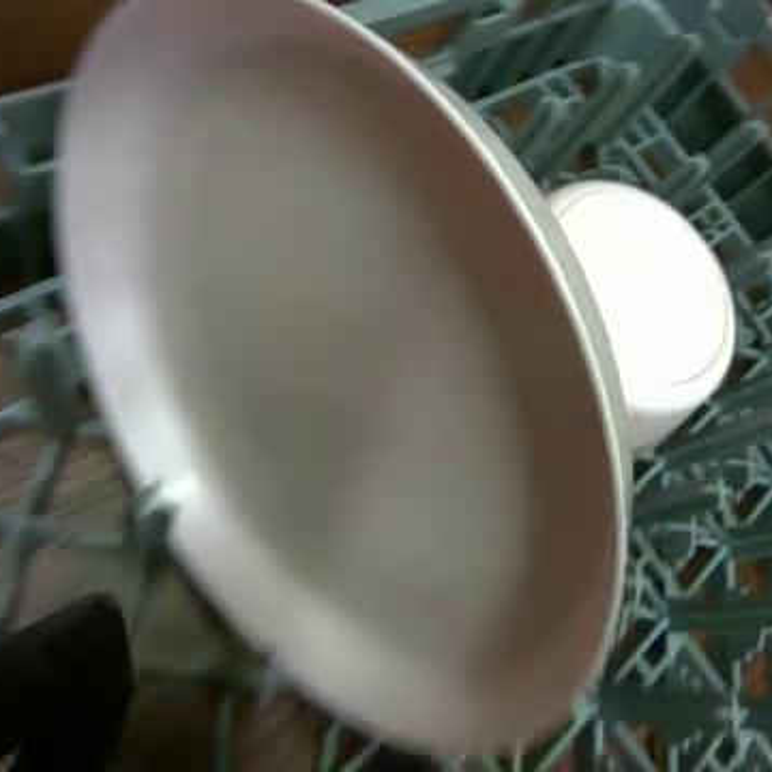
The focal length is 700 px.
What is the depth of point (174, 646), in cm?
23.4
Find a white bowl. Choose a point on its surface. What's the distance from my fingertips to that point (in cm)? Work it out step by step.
Where the fingertips would meet: pixel (457, 639), depth ≈ 9.5 cm
White bowl: pixel (659, 290), depth ≈ 26.6 cm
Ahead = object depth - fingertip depth = 26.6 - 9.5 = 17.1 cm
Right of the fingertips ≈ 7.7 cm
Down from the fingertips ≈ -7.0 cm
Straight-line distance = √(ahead² + right² + down²) = √(17.1² + 7.7² + (-7.0)²) = 20.0 cm
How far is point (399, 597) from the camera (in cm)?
19.2
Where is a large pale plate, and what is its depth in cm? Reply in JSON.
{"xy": [318, 365], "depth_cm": 18.1}
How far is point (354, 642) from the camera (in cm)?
20.4
